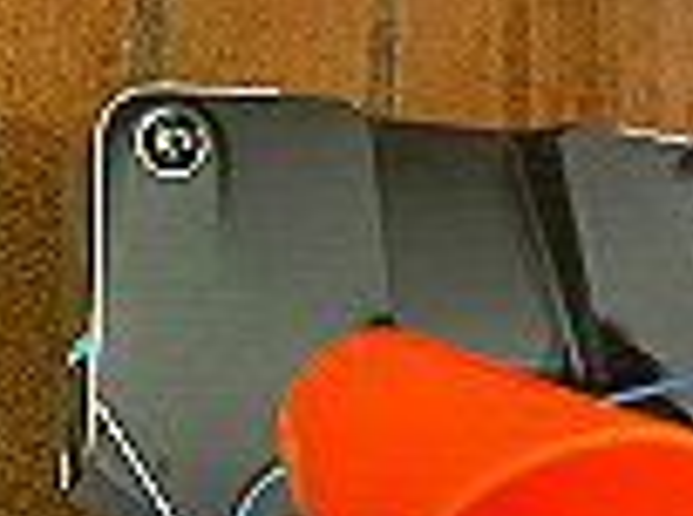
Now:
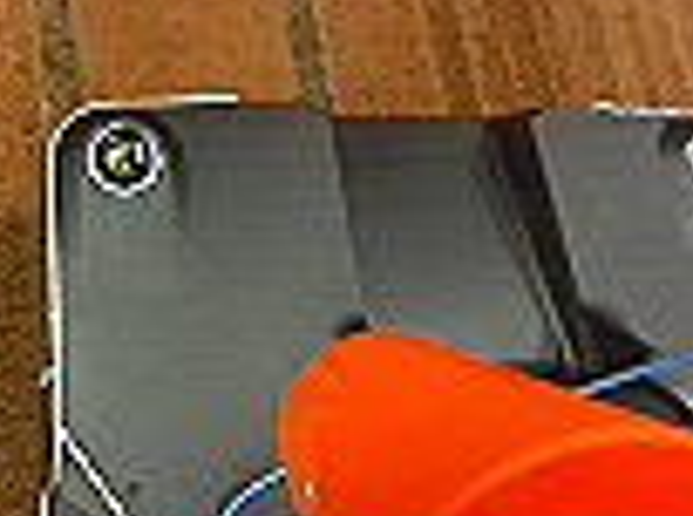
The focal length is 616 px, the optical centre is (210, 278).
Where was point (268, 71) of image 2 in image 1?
[342, 65]
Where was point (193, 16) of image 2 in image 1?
out of view
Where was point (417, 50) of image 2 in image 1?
[484, 85]
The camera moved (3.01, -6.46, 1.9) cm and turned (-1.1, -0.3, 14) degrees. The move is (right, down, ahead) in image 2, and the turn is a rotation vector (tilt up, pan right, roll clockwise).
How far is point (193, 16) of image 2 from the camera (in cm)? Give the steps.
In image 1: out of view, so can't triangulate
Depth by eye ≈ 79.5 cm
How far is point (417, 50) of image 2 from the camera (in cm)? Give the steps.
In image 1: (484, 85)
Lens distortion: small
Without the rotation = (484, 85) rotated by (1.1, 0.3, -14) degrees = (433, 10)
Disparity in y = 10 − 50 = -40 px
Pixels from centre = 10 − 278 = -268 px
Depth = (focal length × move down − pixels from centre × move ahead) / disparity = (616 × (-6.46) − (-268) × 1.9) / (-40) = (-3979.36 − (-509.2)) / (-40) = -3470.16 / (-40) = 86.8 cm
